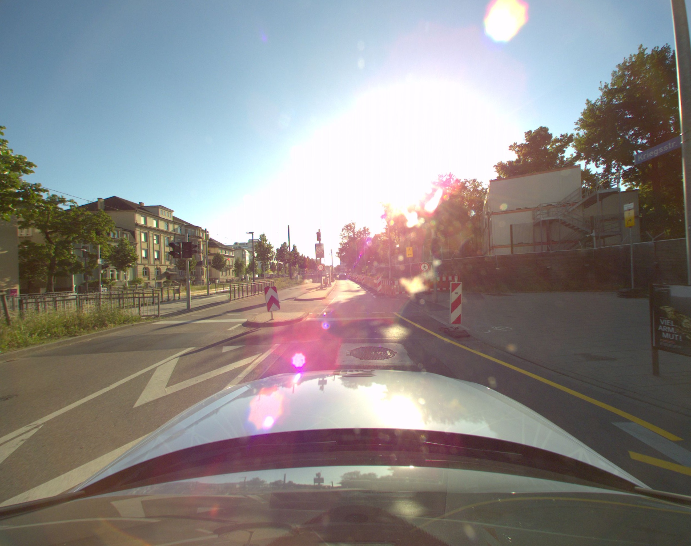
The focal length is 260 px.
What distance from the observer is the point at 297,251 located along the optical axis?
4658 cm

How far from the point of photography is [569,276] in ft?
45.9

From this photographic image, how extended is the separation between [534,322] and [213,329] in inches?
351

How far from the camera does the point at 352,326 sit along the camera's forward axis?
24.1 ft

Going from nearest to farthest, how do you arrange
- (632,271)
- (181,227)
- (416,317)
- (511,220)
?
(416,317)
(632,271)
(511,220)
(181,227)

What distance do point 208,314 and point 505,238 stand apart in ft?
72.9

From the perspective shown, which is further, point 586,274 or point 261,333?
point 586,274

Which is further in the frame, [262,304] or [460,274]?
[460,274]

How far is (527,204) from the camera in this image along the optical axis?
2093 centimetres

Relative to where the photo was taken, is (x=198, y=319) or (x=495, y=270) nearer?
(x=198, y=319)

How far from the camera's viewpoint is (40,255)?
1350 inches

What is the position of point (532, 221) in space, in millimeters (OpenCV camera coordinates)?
(14642, -3970, 20785)

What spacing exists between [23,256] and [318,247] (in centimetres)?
4252

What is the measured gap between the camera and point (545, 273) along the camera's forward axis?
47.5 ft

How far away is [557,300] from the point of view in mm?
10283

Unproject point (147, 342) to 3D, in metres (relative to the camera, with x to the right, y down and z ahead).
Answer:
(-4.79, 1.65, 6.12)

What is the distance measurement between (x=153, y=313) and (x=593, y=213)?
40.2 metres

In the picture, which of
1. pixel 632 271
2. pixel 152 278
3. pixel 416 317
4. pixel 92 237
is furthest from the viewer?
pixel 152 278

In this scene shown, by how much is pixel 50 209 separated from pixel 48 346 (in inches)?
156

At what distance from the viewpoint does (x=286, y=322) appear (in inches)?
309

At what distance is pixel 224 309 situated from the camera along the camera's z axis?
1191cm

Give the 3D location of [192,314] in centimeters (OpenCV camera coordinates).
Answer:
(-625, 171, 1025)

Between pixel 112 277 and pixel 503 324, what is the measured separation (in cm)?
6079
